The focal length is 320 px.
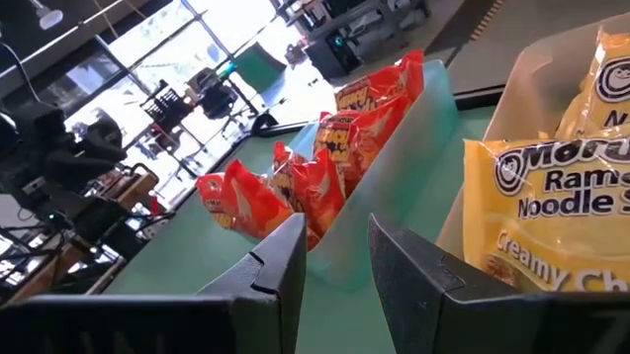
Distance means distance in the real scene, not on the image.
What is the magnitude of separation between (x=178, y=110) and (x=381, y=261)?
3.385 metres

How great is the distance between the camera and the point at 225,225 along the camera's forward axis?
334 millimetres

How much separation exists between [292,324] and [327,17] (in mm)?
3502

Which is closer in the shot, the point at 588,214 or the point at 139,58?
the point at 588,214

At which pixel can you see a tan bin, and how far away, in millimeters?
(522, 58), 258 millimeters

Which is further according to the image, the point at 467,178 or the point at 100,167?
the point at 100,167

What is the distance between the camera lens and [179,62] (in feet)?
10.687

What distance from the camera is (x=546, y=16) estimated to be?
181.8 centimetres

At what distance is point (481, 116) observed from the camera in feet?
1.138

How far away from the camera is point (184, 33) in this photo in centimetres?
321.1

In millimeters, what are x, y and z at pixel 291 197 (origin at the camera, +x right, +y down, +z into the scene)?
(-23, 20, 317)

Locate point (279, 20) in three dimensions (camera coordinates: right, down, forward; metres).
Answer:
(-0.371, -1.629, 3.335)

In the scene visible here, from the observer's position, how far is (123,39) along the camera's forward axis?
120.83 inches

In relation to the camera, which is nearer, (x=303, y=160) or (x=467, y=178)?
(x=467, y=178)

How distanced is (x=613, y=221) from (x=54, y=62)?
392.4cm

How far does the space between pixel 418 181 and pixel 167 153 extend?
10.240ft

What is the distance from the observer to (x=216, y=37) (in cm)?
328.1

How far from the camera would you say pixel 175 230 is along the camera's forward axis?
66.5 centimetres
